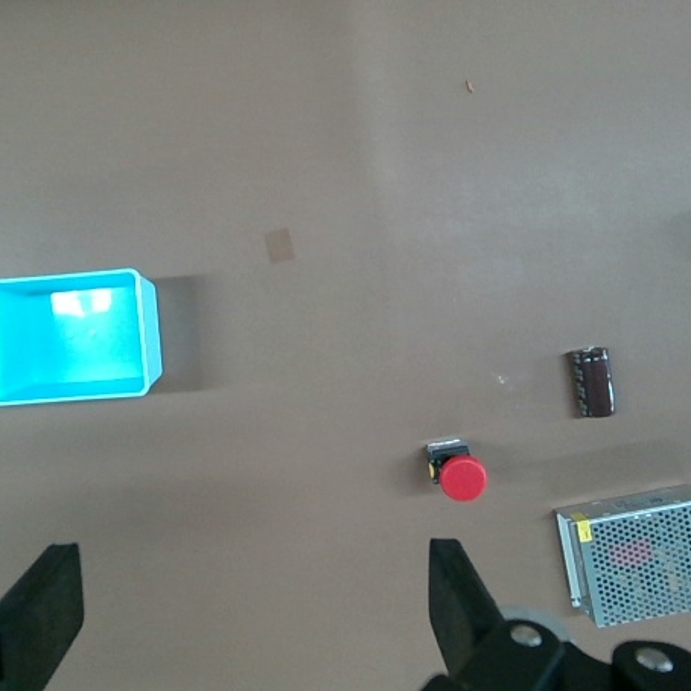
How broad is the red button at pixel [461, 474]? Answer: It measures about 4 centimetres.
